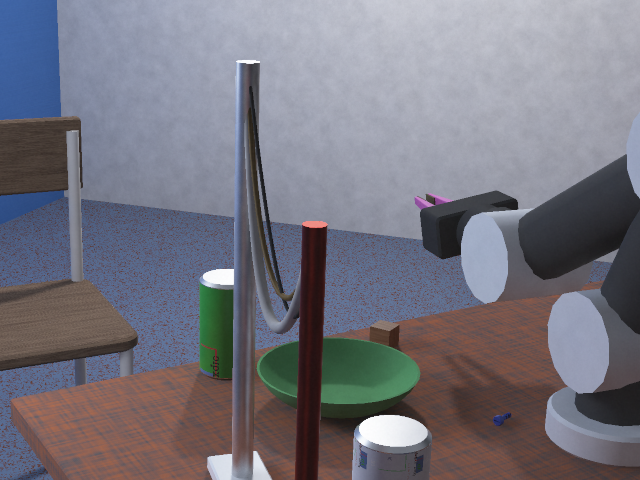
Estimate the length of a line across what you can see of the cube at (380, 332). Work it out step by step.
Actual size: about 3.9 cm
Endpoints: (370, 330), (398, 336)
Size in the image = sqrt((398 - 370)^2 + (336 - 330)^2) = 29 px
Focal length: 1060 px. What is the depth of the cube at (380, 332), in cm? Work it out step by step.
Depth = focal length * actual size / size in the image = 1060 * 3.9 / 29 = 142.6 cm
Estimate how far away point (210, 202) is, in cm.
480.1
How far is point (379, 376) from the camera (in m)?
1.263
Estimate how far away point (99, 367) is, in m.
3.150
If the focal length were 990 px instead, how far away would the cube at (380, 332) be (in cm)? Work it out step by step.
Depth = focal length * actual size / size in the image = 990 * 3.9 / 29 = 133.1 cm
